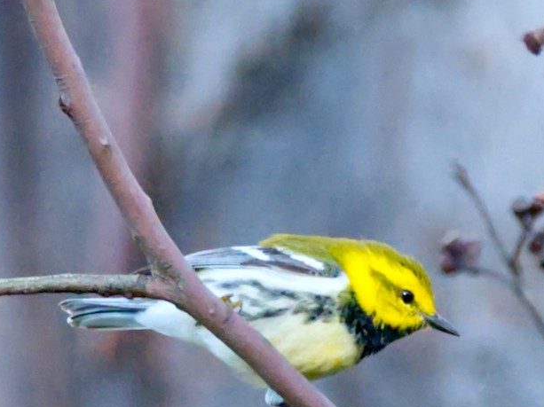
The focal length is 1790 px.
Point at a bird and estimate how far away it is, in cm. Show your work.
Location: (291, 301)
Endpoints: (67, 311), (431, 299)
Apparent span = sqrt((431 - 67)^2 + (311 - 299)^2) = 364 px
Actual span: about 12.1 cm
Depth = focal length * actual span / apparent span = 1790 * 12.1 / 364 = 59.5 cm
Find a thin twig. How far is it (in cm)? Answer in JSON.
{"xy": [543, 326], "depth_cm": 51.1}
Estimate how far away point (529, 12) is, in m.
0.745
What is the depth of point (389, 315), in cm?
60.7
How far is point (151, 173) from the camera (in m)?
0.800
